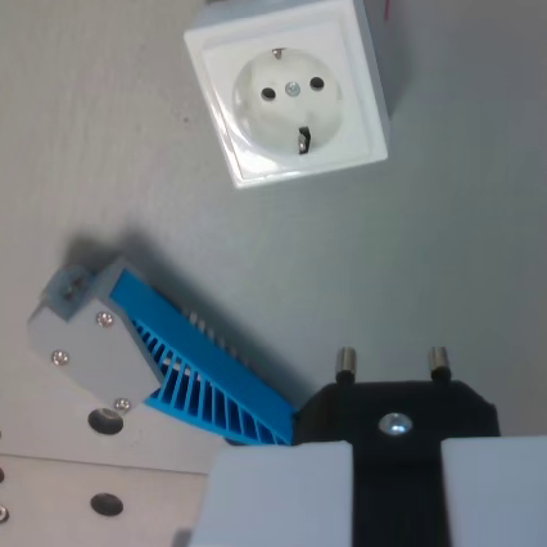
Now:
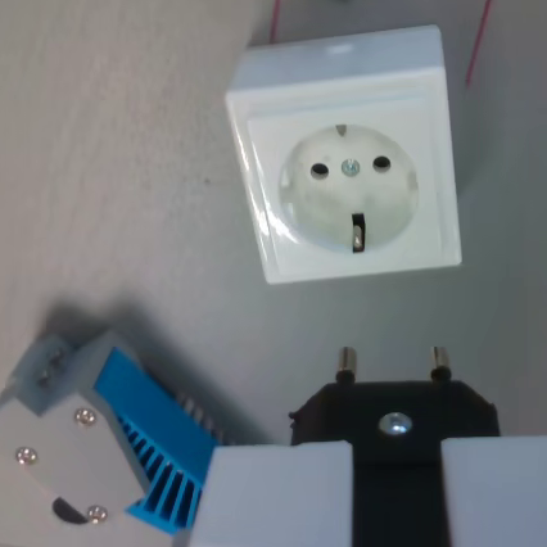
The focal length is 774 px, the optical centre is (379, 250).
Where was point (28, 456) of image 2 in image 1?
[62, 358]
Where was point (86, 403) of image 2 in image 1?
[105, 308]
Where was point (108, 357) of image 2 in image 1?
[120, 275]
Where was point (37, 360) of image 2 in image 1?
[63, 280]
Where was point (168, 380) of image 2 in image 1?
[173, 297]
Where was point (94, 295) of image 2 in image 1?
[104, 227]
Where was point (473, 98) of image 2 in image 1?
[393, 29]
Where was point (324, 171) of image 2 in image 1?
[272, 94]
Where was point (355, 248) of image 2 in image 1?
[300, 151]
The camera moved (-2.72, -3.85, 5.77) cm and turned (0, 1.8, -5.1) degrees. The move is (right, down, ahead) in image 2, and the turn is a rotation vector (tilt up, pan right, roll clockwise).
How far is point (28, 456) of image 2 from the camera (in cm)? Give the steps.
In image 1: (62, 358)
Lens distortion: small
Corrected for the turn = (62, 358) rotated by (0, -1.8, 5.1) degrees = (25, 329)
Disparity in y = 329 - 456 = -127 px
Pixels from centre = 329 - 250 = 79 px
Depth = (focal length * move down - pixels from centre * move ahead) / disparity = (774 * (-3.85) - 79 * 5.77) / (-127) = (-2979.9 - 455.83) / (-127) = -3435.73 / (-127) = 27.1 cm
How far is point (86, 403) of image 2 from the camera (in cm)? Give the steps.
In image 1: (105, 308)
Lens distortion: small
Corrected for the turn = (105, 308) rotated by (0, -1.8, 5.1) degrees = (73, 283)
Disparity in y = 283 - 403 = -120 px
Pixels from centre = 283 - 250 = 33 px
Depth = (focal length * move down - pixels from centre * move ahead) / disparity = (774 * (-3.85) - 33 * 5.77) / (-120) = (-2979.9 - 190.41) / (-120) = -3170.31 / (-120) = 26.4 cm
